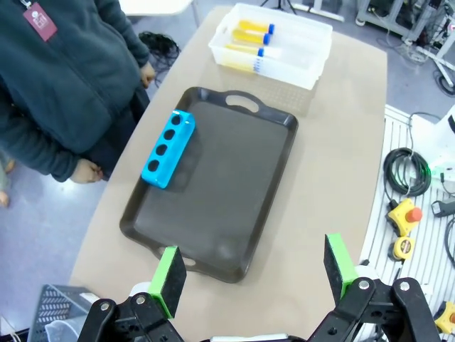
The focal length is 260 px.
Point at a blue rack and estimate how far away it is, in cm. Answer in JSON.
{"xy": [160, 167], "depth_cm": 51.4}
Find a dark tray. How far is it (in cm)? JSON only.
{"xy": [210, 211], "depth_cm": 53.8}
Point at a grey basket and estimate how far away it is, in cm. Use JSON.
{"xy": [60, 302], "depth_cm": 44.2}
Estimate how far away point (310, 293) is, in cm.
47.4
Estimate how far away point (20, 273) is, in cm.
139.2
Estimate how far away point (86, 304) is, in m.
0.405
